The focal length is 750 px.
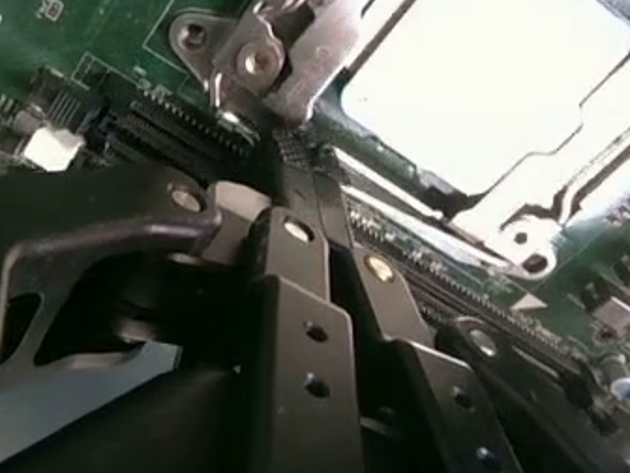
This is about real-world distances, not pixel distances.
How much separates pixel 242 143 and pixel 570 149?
2.62 inches

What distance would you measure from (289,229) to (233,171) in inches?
1.74

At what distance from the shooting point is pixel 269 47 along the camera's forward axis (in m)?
0.138

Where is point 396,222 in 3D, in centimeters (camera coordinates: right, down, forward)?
(1.8, -0.3, 17.0)

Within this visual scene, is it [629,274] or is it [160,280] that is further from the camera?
[629,274]

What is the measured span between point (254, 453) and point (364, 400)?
0.037 meters

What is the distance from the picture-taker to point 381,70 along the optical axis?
5.57 inches

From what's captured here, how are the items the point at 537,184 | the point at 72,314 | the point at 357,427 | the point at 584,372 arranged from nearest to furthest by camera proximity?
the point at 357,427
the point at 72,314
the point at 537,184
the point at 584,372

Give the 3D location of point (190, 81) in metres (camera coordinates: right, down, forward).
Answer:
(-0.025, -0.031, 0.149)

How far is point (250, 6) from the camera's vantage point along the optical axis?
5.36 inches

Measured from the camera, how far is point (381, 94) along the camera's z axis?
0.144 meters

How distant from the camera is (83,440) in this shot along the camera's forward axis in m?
0.069

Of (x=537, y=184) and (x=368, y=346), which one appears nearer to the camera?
(x=368, y=346)

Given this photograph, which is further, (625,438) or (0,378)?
(625,438)

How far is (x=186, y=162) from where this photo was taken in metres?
0.157

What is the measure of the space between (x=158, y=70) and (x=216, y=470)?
94 millimetres

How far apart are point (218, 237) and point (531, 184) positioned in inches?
2.92

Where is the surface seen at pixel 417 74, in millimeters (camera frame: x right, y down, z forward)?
(19, -31, 142)

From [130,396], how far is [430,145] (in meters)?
0.091

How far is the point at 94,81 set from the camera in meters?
0.145

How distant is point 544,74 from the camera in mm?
144

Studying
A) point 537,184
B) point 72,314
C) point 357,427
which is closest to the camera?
point 357,427

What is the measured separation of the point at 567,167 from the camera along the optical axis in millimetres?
158
